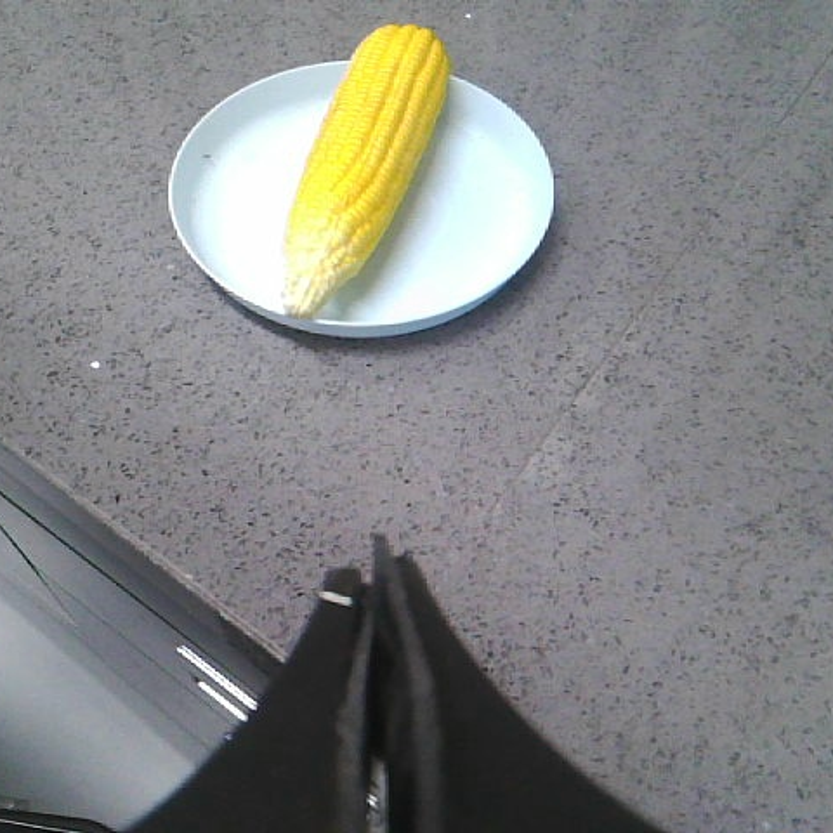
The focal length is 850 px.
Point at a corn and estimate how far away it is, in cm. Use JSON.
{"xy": [379, 122], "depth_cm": 39.0}
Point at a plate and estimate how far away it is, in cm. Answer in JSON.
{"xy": [472, 217], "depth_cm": 42.0}
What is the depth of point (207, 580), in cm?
31.7
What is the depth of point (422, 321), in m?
0.364
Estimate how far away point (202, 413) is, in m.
0.359
